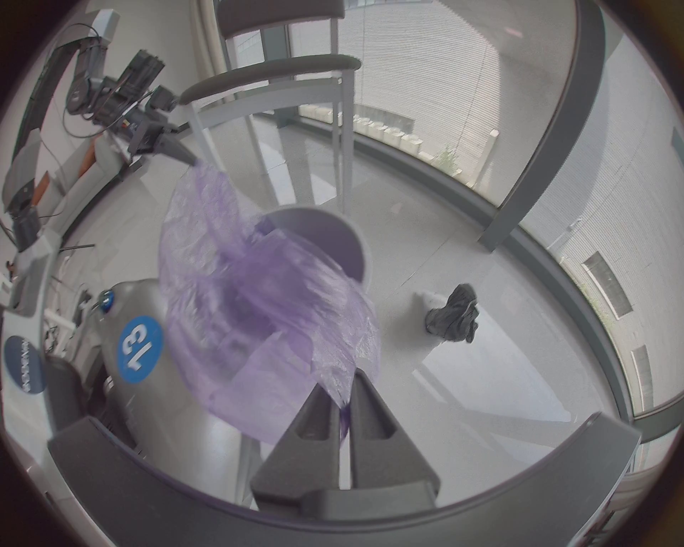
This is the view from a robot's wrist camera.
Please report how much more distance separates the camera from the point at x=297, y=126 than from the point at x=330, y=157.
a) 11.6 centimetres
b) 54.7 centimetres
c) 5.3 centimetres
d) 25.2 centimetres
=> d) 25.2 centimetres
Which of the two, the point at x=504, y=277 or the point at x=455, y=380, is further from the camera?
a) the point at x=455, y=380
b) the point at x=504, y=277
=> b) the point at x=504, y=277
how far is it the point at x=363, y=203 to the point at x=375, y=188
a) 2.0 centimetres
b) 6.2 centimetres
c) 3.5 centimetres
d) 11.1 centimetres
=> d) 11.1 centimetres
Distance from camera to the point at x=375, y=188 minus distance to the point at x=406, y=220: what is it?
a) 9.3 centimetres
b) 62.0 centimetres
c) 17.5 centimetres
d) 33.0 centimetres
=> a) 9.3 centimetres
